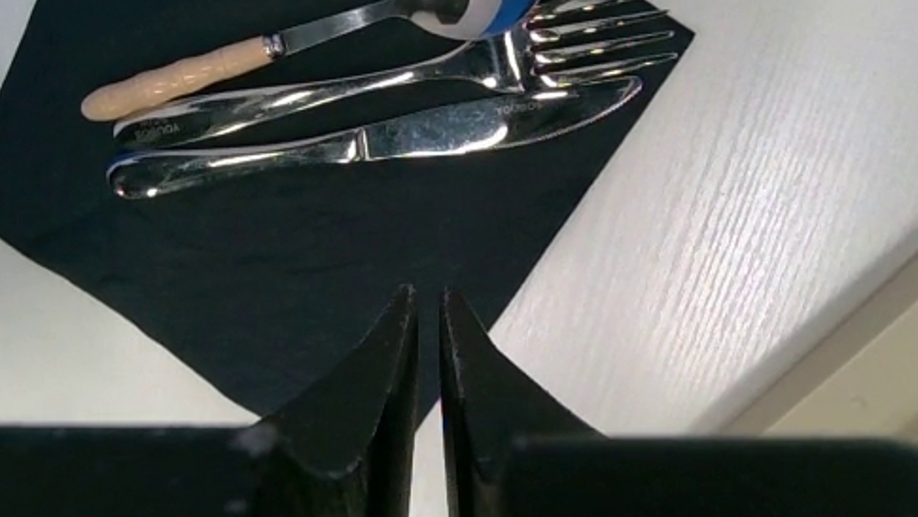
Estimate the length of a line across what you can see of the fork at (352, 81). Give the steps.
Real size ≈ 18.8 cm
Endpoints: (116, 125), (656, 26)
Size in the image = √((656 - 116)² + (125 - 26)²) = 549 px
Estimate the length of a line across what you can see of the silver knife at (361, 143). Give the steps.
Real size ≈ 18.4 cm
Endpoints: (110, 182), (621, 104)
Size in the image = √((621 - 110)² + (182 - 104)²) = 517 px
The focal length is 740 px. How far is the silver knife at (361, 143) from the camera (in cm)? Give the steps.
Distance = focal length × real size / size in the image = 740 × 18.4 / 517 = 26.3 cm
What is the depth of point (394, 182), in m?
0.253
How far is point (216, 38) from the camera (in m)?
0.253
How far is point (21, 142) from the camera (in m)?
0.277
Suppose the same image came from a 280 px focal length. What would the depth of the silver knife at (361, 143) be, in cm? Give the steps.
Distance = focal length × real size / size in the image = 280 × 18.4 / 517 = 10.0 cm
